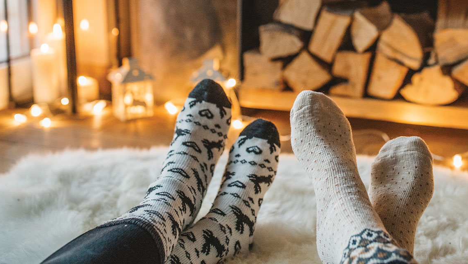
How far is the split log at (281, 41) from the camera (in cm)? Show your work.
Edge pixels: (259, 42), (304, 42)
Actual size ≈ 13.7 cm
Apparent size = 304 − 259 = 45 px
Focal length ≈ 610 px
Distance from the camera = focal length × actual size ÷ apparent size = 610 × 13.7 ÷ 45 = 185.7 cm
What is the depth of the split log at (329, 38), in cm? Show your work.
Edge pixels: (351, 11), (329, 63)
Actual size ≈ 16.9 cm
Apparent size = √((351 − 329)² + (63 − 11)²) = 56 px
Distance from the camera = focal length × actual size ÷ apparent size = 610 × 16.9 ÷ 56 = 184.1 cm
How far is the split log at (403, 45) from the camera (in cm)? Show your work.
Edge pixels: (382, 31), (422, 63)
Actual size ≈ 14.9 cm
Apparent size = √((422 − 382)² + (63 − 31)²) = 51 px
Distance from the camera = focal length × actual size ÷ apparent size = 610 × 14.9 ÷ 51 = 178.2 cm
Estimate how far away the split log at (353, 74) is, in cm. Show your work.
Edge pixels: (353, 51), (346, 97)
Actual size ≈ 13.9 cm
Apparent size = √((353 − 346)² + (97 − 51)²) = 47 px
Distance from the camera = focal length × actual size ÷ apparent size = 610 × 13.9 ÷ 47 = 180.4 cm
